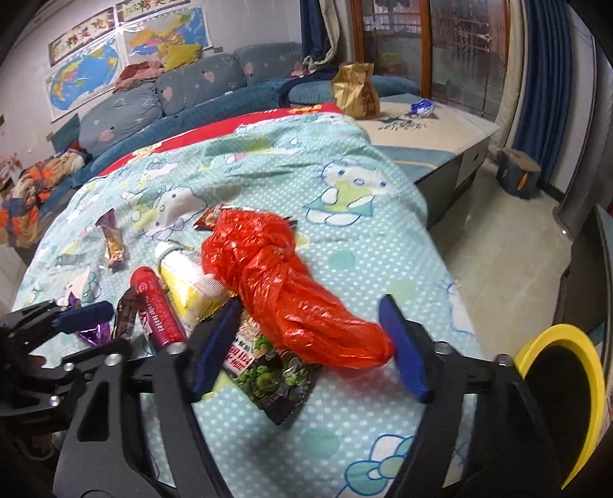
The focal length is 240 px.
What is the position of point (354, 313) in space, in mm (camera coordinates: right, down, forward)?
(32, 46, 151)

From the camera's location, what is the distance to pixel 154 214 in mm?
258

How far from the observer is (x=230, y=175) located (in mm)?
257

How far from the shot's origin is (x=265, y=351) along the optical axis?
12.9 centimetres

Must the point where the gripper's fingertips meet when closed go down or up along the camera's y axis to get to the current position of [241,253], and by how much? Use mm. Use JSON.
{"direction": "up", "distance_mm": 32}

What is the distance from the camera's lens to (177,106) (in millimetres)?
1808

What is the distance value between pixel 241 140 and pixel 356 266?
0.932 feet

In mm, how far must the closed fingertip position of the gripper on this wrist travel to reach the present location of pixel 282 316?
36

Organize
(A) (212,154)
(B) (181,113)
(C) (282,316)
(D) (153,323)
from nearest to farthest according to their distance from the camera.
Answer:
1. (C) (282,316)
2. (D) (153,323)
3. (A) (212,154)
4. (B) (181,113)

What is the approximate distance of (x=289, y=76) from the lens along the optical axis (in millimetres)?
2227

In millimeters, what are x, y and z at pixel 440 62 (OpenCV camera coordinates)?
(1241, -1674, 1412)

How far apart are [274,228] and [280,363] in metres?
0.085

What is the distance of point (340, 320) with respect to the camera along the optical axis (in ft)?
0.293

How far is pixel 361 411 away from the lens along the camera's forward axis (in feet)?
0.341

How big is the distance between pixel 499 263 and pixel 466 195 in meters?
0.495

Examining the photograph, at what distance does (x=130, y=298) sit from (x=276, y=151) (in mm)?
273

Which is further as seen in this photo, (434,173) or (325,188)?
(434,173)

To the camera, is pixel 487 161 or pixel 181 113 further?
pixel 181 113

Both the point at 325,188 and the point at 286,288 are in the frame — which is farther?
the point at 325,188

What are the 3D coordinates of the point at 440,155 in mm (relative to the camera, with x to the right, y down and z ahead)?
(420, -276, 612)

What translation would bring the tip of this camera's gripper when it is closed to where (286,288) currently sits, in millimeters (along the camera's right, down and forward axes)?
(-11, -16, -19)

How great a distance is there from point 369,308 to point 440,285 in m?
0.063

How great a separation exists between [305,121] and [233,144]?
0.155 m

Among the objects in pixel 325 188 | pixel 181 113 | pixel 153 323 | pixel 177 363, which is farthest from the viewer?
pixel 181 113

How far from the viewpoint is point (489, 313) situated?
64.8 centimetres

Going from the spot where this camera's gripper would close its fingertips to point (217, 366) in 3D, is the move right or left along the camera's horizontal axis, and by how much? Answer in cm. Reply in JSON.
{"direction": "left", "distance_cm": 3.5}

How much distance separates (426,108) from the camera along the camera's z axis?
85.9cm
